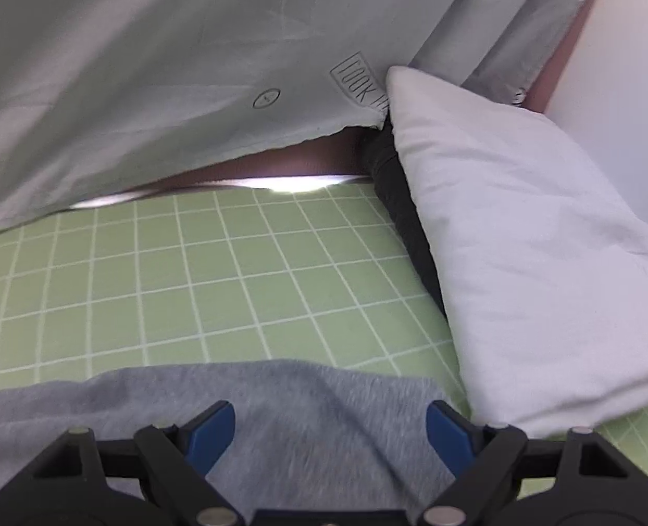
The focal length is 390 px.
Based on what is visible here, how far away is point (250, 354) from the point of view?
0.227 metres

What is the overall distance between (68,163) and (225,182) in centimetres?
15.3

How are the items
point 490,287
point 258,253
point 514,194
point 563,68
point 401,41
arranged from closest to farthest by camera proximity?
point 490,287, point 514,194, point 258,253, point 401,41, point 563,68

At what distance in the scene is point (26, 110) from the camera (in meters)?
0.233

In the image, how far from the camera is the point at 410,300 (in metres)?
0.290

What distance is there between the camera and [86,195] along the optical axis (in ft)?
0.987

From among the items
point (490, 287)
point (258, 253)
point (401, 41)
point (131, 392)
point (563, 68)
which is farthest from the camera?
point (563, 68)

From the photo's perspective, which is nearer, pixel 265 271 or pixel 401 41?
pixel 265 271

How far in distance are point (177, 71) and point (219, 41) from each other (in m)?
0.041

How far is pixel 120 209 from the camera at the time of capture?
31.2 centimetres

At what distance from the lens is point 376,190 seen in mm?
368

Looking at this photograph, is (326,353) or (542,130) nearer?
(326,353)

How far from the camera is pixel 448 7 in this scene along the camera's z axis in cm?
31.1

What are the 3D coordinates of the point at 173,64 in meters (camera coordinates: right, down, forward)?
(-0.121, -0.165, 0.269)

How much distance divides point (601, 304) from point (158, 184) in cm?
37.4

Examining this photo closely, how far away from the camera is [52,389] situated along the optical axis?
16.4 cm

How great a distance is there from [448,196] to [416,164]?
0.149ft

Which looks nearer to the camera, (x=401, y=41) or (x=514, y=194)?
(x=514, y=194)

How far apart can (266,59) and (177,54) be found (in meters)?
0.076

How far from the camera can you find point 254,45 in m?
0.286

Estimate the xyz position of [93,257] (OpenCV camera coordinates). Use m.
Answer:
(-0.179, -0.009, 0.264)

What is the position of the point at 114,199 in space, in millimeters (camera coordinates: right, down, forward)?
(-191, -64, 317)

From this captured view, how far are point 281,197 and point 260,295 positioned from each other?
0.430 ft
